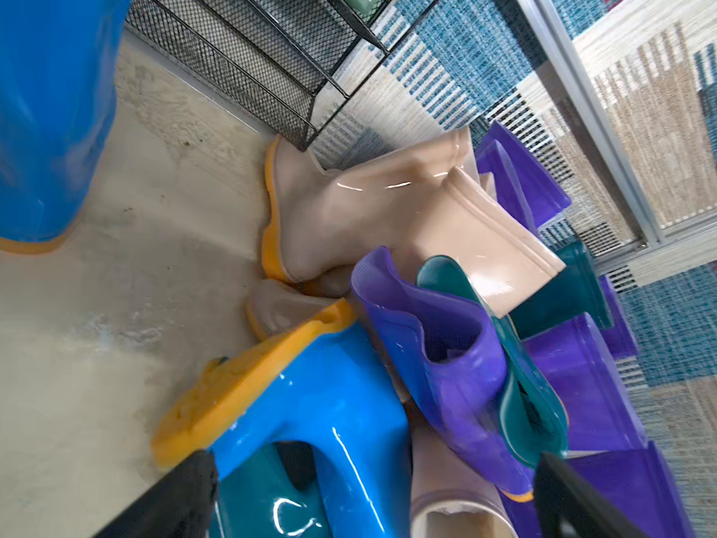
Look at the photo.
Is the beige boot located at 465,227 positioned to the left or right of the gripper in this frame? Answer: right
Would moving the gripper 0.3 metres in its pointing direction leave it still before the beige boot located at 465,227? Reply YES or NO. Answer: NO.
